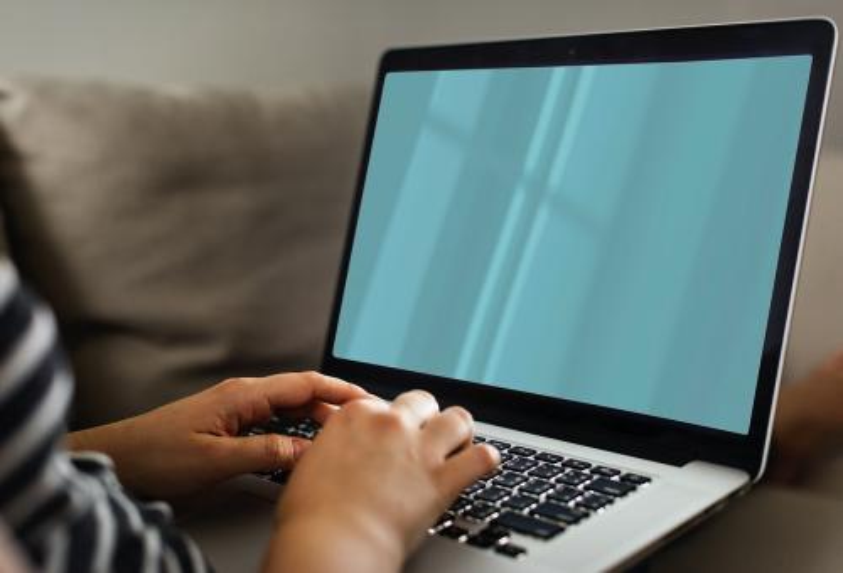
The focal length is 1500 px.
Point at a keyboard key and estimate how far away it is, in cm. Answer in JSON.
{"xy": [528, 524], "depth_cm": 78.6}
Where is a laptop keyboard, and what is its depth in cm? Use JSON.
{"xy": [511, 492], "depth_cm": 83.4}
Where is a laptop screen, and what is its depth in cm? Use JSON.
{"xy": [579, 231], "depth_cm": 96.7}
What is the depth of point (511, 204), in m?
1.009
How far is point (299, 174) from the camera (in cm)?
122.4
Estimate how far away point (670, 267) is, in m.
0.917
